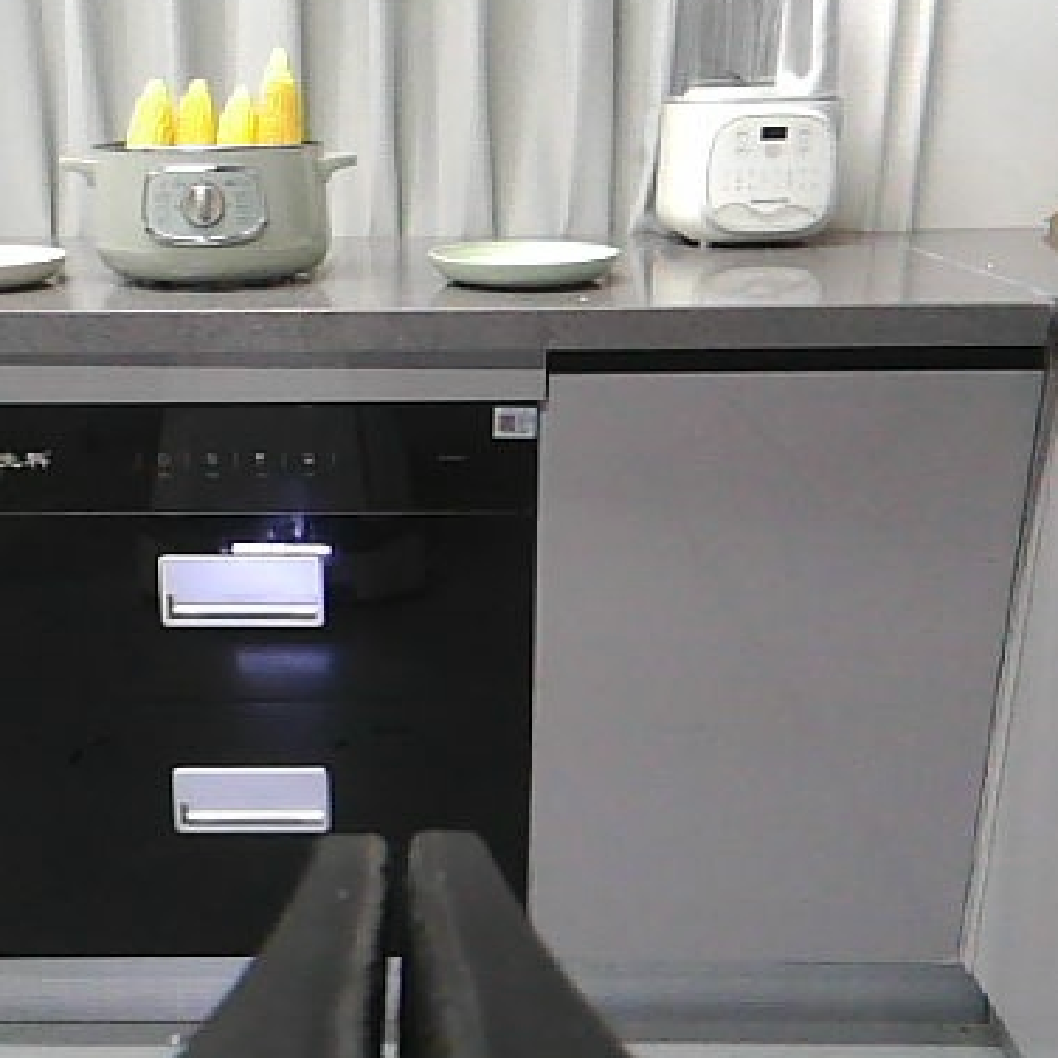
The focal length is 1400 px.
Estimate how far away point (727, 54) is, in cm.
175.9
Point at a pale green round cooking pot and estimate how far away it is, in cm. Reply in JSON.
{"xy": [181, 212], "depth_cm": 135.2}
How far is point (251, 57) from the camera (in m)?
1.797
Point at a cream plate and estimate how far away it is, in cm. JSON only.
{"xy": [561, 254], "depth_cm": 149.1}
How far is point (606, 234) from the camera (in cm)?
187.1
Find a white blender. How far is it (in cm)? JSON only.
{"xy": [749, 139], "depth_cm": 162.7}
